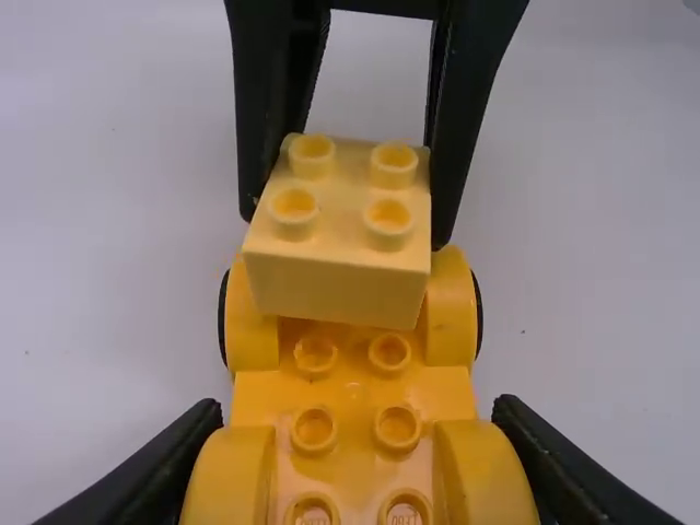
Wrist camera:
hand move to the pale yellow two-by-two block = Left 0.2 inches / up 1.8 inches / forward 0.1 inches
